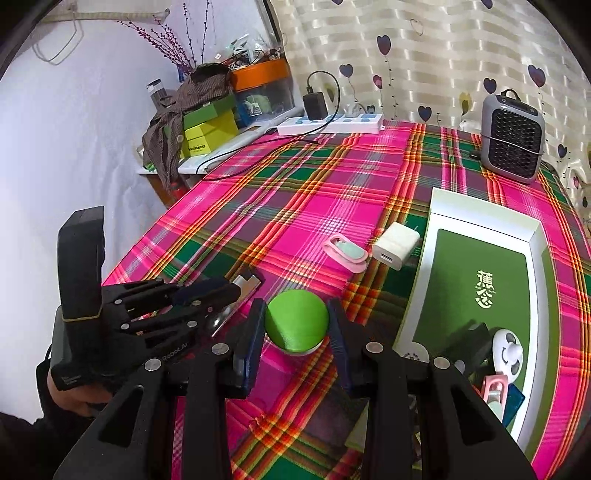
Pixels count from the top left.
> For this image, determine the depth of the white charger cube at [395, 246]. Use centimetres.
19.2
> Range to the spot at pixel [256, 216] (centimetres)?
30.7
> Is the spot at pixel [281, 53] or is the pink clip at [345, 253] the farther one from the camera?
spot at pixel [281, 53]
> Okay, how far behind the spot at pixel [327, 377] does the power strip at [332, 127] sit (centimetres)?
30.0
> How far away does the spot at pixel [144, 123] sit from the point where this was shot (centimetres)?
83.1
> how far between the power strip at [332, 127] and the white charger cube at [395, 246]
Use centimetres.
37.1
> Is the spot at pixel [426, 223] further back in the scene than the spot at pixel [368, 140]?
no
